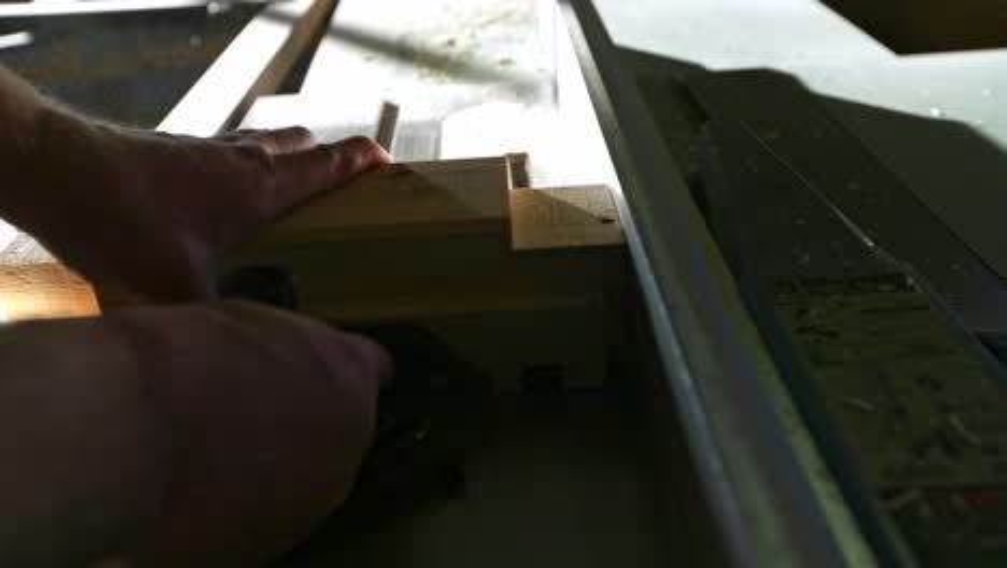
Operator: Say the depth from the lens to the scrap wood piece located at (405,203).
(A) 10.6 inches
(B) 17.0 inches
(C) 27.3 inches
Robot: (C)
